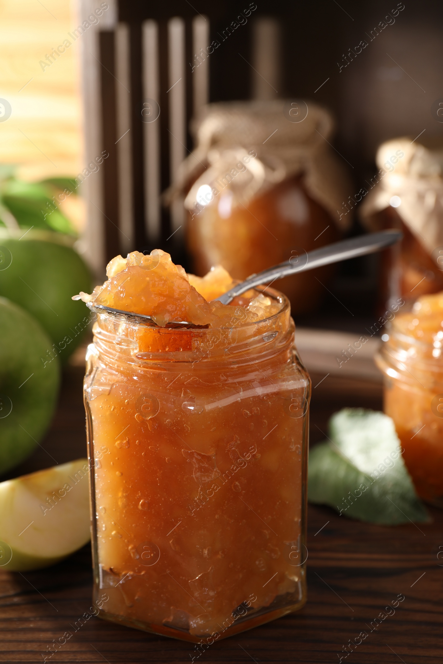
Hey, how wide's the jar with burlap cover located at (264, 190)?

around 94 millimetres

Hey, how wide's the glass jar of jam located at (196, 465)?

around 68 millimetres

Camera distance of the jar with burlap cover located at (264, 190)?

around 559 millimetres

